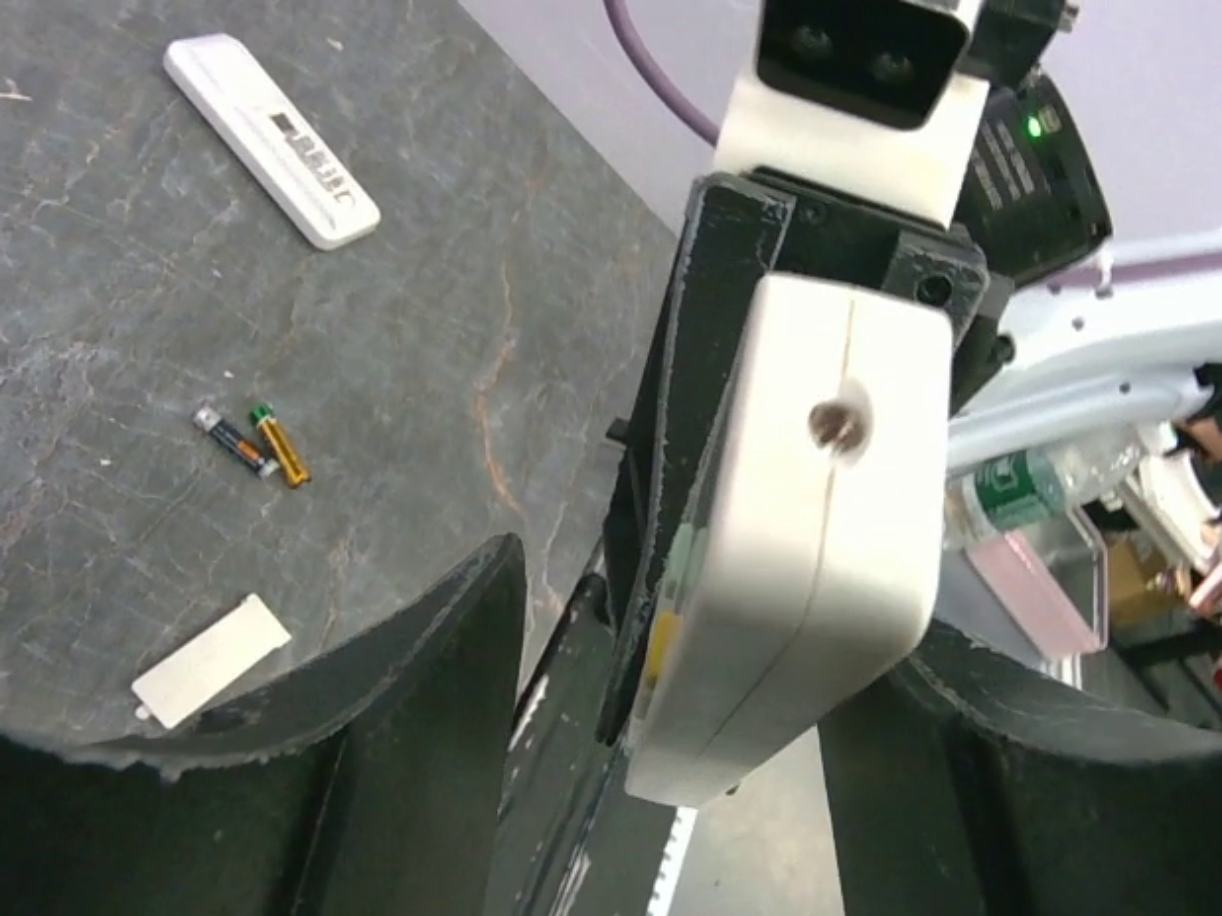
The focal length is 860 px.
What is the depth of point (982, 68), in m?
0.182
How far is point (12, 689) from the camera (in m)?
0.308
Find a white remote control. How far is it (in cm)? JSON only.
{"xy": [243, 105], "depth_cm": 45.9}
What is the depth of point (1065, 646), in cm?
91.4
